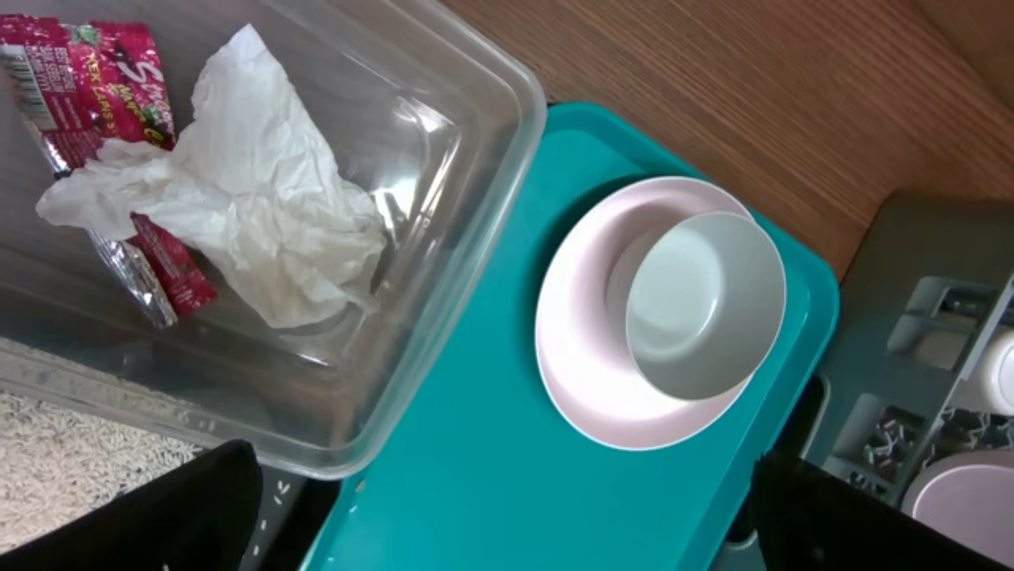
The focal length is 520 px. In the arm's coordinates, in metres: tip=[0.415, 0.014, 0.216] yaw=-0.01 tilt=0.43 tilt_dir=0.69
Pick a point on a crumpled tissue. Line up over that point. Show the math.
Crumpled tissue: at (254, 189)
Where the gripper would land: (381, 278)
Gap right in the image: about -0.061 m
Gap up in the image: about 0.050 m
Image right, in the arm's axes = (cos(yaw), sin(yaw)) = (cos(-0.01), sin(-0.01)) = (1.000, -0.010)
Image up, in the arm's axes = (-sin(yaw), cos(yaw)) = (0.010, 1.000)
Move = gap right * image right + gap up * image up = -0.061 * (1.000, -0.010) + 0.050 * (0.010, 1.000) = (-0.060, 0.051) m
New position = tip + move = (0.415, 0.014) + (-0.060, 0.051) = (0.355, 0.065) m
Length of the move = sqrt((-0.060)^2 + 0.051^2) = 0.079 m
Lined up before moving (within 0.02 m)? 0.079 >= 0.02, so no
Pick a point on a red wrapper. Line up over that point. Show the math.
Red wrapper: at (89, 72)
Where the gripper would land: (381, 278)
Gap right in the image: about -0.123 m
Gap up in the image: about 0.100 m
Image right, in the arm's axes = (cos(yaw), sin(yaw)) = (cos(-0.01), sin(-0.01)) = (1.000, -0.010)
Image up, in the arm's axes = (-sin(yaw), cos(yaw)) = (0.010, 1.000)
Move = gap right * image right + gap up * image up = -0.123 * (1.000, -0.010) + 0.100 * (0.010, 1.000) = (-0.122, 0.101) m
New position = tip + move = (0.415, 0.014) + (-0.122, 0.101) = (0.293, 0.115) m
Length of the move = sqrt((-0.122)^2 + 0.101^2) = 0.158 m
Lined up before moving (within 0.02 m)? 0.158 >= 0.02, so no
